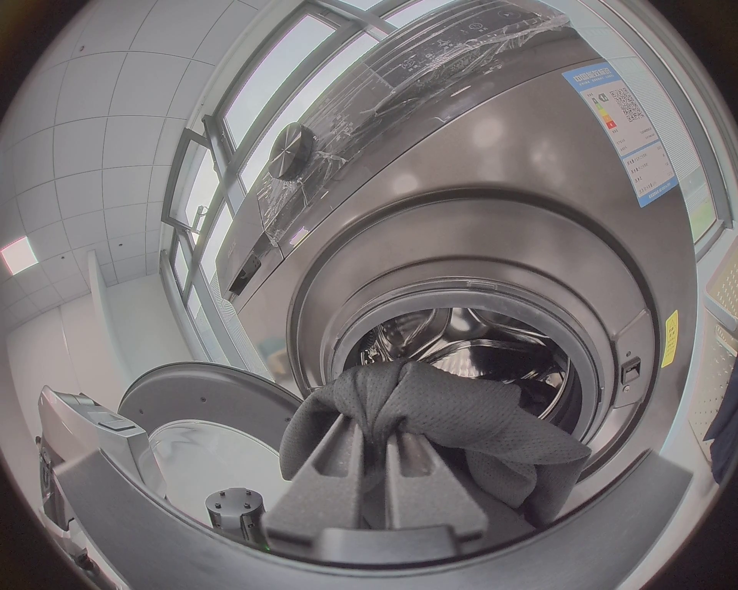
Depth reading at the spot at 416,153 (cm)?
12.4cm
Please tell me the depth of the spot at 288,401 as seen from the camera. In cm, please.
25.9cm
is the camera less than 5cm away from the spot at 369,112
Return a boolean.
False
how far between the spot at 512,346 and the spot at 504,358
In cm, please.
4.8cm
